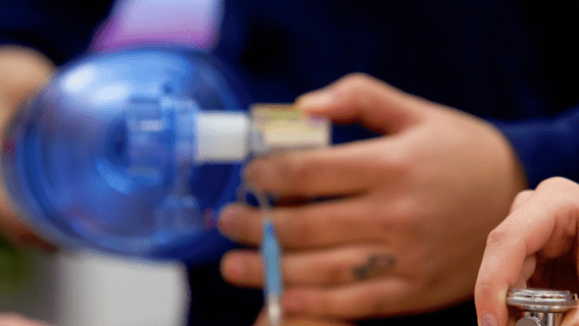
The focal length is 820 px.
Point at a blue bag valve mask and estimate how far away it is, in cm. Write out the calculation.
Location: (145, 158)
Edge pixels: (4, 149), (327, 143)
Size in the image = √((327 − 4)² + (149 − 143)²) = 323 px
Physical size ≈ 19.1 cm
Depth = focal length × physical size / size in the image = 820 × 19.1 / 323 = 48.5 cm
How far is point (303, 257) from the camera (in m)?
0.477
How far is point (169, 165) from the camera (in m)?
0.462
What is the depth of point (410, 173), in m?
0.457
